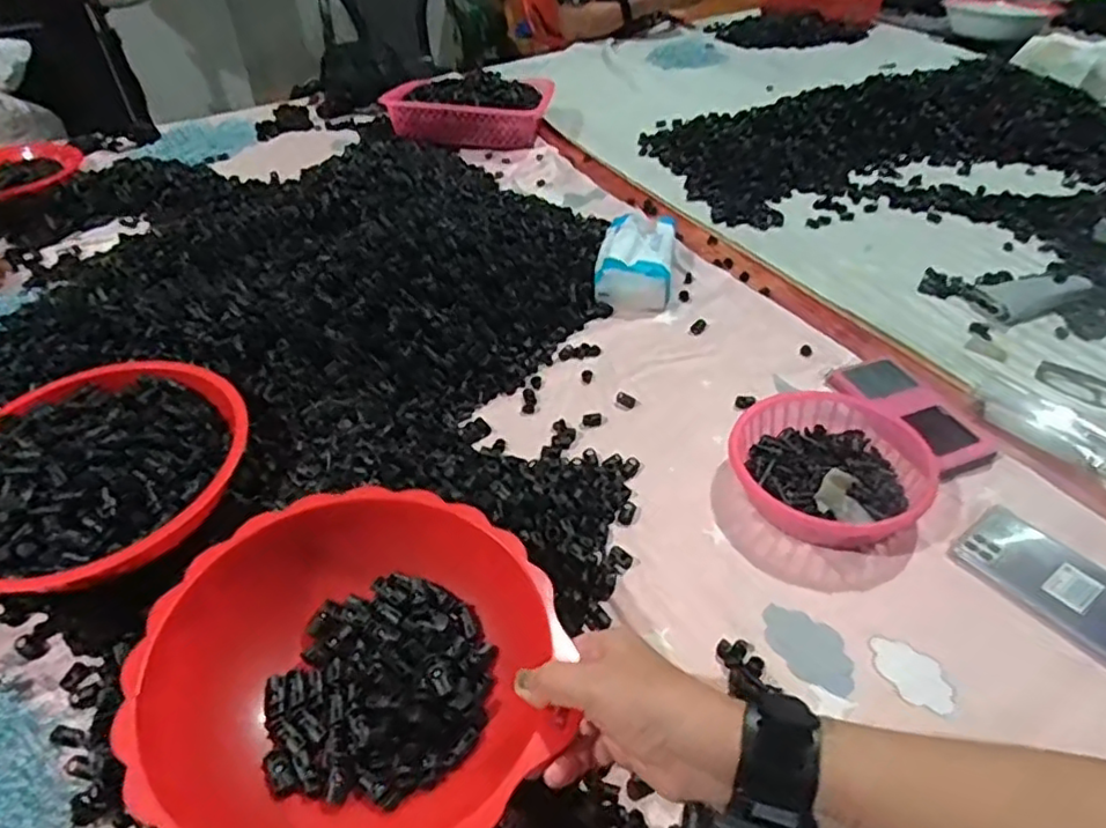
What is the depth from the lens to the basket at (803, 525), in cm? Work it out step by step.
Opposite edges: (731, 468), (940, 468)
True span parallel to the image plane ≈ 18.9 cm
Span in the image = 940 − 731 = 209 px
Focal length ≈ 710 px
Depth = focal length × true span ÷ span in the image = 710 × 18.9 ÷ 209 = 64.2 cm
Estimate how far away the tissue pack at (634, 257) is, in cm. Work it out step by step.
Opposite edges: (634, 213), (634, 313)
True span parallel to the image plane ≈ 13.0 cm
Span in the image = 313 − 213 = 100 px
Depth = focal length × true span ÷ span in the image = 710 × 13.0 ÷ 100 = 92.3 cm
